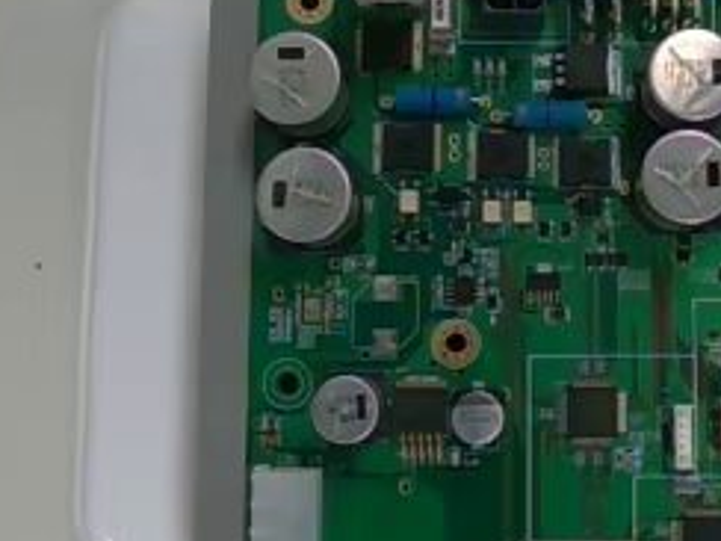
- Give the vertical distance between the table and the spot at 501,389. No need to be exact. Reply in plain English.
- Measured up from the table, the spot at 501,389 is at 15 cm.
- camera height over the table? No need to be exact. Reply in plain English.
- The camera is 38 cm above the table.
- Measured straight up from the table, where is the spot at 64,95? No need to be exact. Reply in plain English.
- The spot at 64,95 is 0 cm above the table.
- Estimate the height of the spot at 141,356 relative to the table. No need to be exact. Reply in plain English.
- Relative to the table, the height of the spot at 141,356 is 11 cm.
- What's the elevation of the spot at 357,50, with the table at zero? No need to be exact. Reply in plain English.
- The spot at 357,50 is 15 cm above the table.
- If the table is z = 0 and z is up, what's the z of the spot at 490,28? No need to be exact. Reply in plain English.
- Relative to the table, the height of the spot at 490,28 is 15 cm.
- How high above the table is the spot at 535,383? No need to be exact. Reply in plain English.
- Relative to the table, the height of the spot at 535,383 is 15 cm.
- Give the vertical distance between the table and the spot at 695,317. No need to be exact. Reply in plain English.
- Measured up from the table, the spot at 695,317 is at 15 cm.
